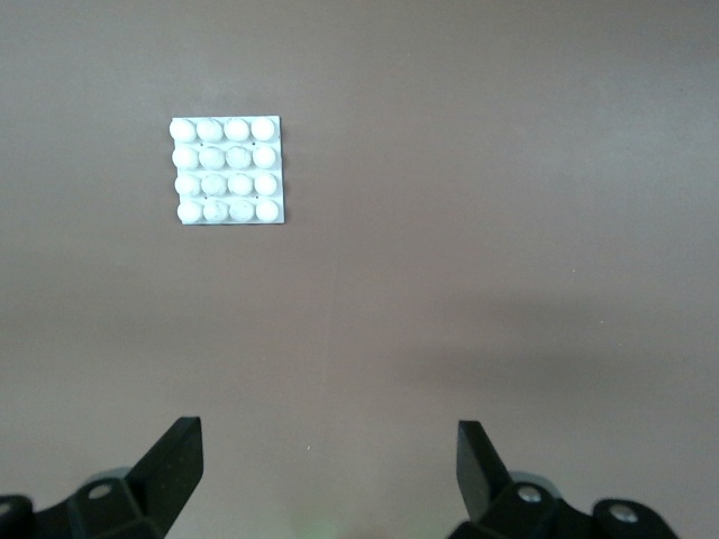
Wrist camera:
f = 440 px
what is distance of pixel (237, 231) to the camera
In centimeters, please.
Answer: The depth is 54.5cm.
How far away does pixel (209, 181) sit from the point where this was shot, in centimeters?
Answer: It's 52.5cm away.
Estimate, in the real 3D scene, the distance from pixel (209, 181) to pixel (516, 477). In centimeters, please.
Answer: It comes to 56.8cm.
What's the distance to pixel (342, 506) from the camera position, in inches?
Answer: The camera is 24.3in from pixel (342, 506).
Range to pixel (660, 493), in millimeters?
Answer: It's 600mm away.
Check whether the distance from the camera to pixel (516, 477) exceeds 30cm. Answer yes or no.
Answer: Yes
